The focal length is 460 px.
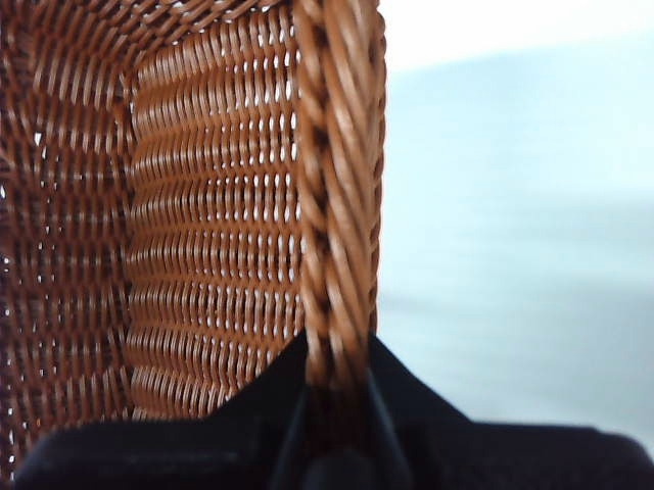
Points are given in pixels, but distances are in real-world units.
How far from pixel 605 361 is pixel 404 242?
5.27 inches

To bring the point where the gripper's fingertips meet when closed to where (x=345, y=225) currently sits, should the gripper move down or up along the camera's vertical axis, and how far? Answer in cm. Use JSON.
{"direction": "up", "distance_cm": 3.0}

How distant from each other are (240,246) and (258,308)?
0.092ft

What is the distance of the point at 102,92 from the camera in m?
0.237

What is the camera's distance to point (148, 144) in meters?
0.235

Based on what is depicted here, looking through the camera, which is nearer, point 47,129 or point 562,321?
point 47,129

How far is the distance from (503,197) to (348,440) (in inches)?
8.89

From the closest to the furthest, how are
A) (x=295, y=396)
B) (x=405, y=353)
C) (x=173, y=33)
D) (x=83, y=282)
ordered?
1. (x=295, y=396)
2. (x=173, y=33)
3. (x=83, y=282)
4. (x=405, y=353)

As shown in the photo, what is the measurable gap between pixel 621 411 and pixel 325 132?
218 millimetres

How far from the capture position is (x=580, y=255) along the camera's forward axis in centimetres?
25.7

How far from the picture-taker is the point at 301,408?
8.9 cm

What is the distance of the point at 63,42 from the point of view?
22.2 cm

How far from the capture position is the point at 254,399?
3.39 inches

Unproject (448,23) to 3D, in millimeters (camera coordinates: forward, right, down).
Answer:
(354, 86, -169)

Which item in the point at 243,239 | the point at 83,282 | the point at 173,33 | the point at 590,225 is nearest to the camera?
the point at 243,239

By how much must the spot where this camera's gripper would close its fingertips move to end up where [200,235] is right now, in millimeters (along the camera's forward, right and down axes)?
(77, -61, -30)

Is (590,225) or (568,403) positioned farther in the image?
(590,225)

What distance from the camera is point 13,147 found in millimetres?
218

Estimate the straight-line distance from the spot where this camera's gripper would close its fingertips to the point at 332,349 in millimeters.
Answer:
34

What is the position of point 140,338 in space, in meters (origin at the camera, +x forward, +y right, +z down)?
(0.235, -0.099, 0.048)

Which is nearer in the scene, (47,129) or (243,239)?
(243,239)

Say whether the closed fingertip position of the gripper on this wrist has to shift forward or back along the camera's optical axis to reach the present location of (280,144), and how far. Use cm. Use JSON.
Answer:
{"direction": "forward", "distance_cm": 5.1}

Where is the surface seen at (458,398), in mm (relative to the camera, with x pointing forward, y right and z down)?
(265, 70, 89)

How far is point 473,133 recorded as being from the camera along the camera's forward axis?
314 mm

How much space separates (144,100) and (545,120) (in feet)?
0.772

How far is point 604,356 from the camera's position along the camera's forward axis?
0.236 m

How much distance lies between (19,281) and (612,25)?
1.203 feet
